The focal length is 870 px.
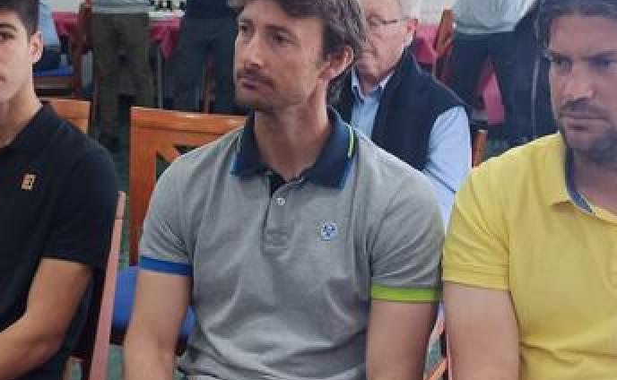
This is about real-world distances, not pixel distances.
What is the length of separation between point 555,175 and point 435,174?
636 millimetres

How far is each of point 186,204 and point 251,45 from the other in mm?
277

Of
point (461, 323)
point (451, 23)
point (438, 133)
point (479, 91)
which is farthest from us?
point (451, 23)

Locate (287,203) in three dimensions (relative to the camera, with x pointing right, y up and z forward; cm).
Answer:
(-3, -2, 137)

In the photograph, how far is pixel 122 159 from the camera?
4.89 metres

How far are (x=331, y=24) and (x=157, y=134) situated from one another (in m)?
0.83

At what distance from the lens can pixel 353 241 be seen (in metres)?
1.34

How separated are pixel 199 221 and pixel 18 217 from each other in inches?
13.3

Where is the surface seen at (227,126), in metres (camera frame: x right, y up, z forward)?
(-0.19, 0.15, 2.09)

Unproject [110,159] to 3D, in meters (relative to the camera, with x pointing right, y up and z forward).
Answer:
(-0.36, 0.05, 1.58)

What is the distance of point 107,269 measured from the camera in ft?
4.92

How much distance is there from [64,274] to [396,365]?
58cm

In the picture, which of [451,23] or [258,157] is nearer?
[258,157]

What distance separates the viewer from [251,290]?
1.37 metres

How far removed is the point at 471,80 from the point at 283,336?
127 inches

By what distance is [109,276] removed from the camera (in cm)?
149

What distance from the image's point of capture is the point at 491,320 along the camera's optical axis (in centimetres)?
126

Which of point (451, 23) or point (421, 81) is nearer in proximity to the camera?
point (421, 81)

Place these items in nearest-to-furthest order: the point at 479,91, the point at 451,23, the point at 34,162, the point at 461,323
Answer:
the point at 461,323, the point at 34,162, the point at 479,91, the point at 451,23

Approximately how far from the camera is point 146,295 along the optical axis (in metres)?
1.43

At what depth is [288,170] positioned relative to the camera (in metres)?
1.40

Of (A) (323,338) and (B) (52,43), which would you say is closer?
(A) (323,338)

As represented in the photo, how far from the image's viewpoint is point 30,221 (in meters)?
1.50
